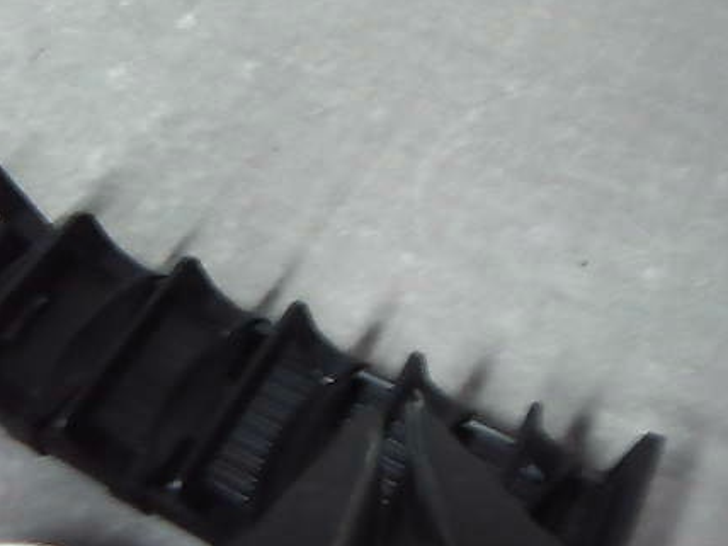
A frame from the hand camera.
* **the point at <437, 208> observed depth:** 49.0 cm
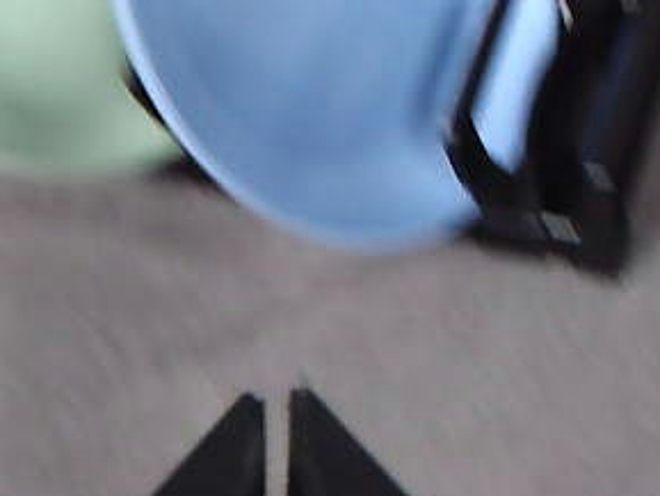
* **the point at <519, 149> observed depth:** 37.2 cm
